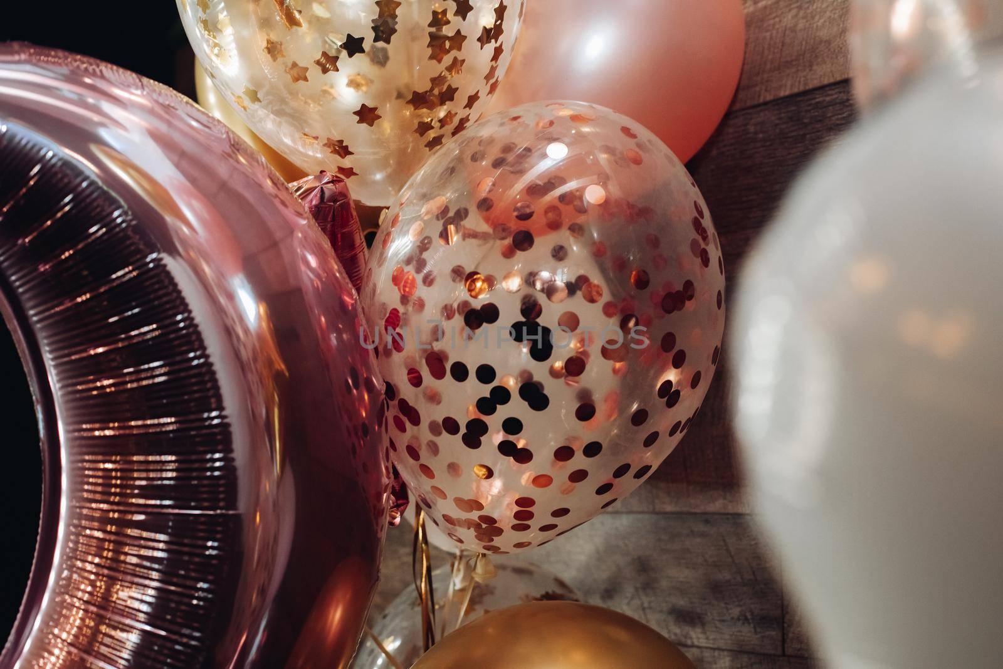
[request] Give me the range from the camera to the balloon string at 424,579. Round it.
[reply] 68 cm or so.
